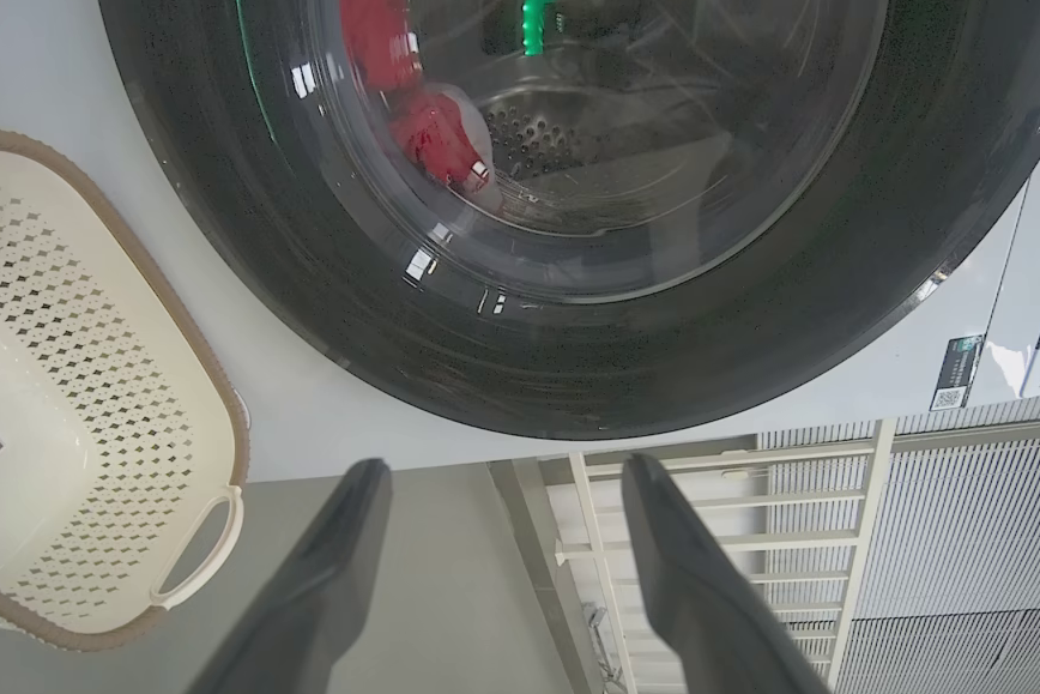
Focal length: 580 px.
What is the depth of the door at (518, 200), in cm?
33.5
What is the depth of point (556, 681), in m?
2.248
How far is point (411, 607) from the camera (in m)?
1.137
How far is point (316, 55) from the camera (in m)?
0.355
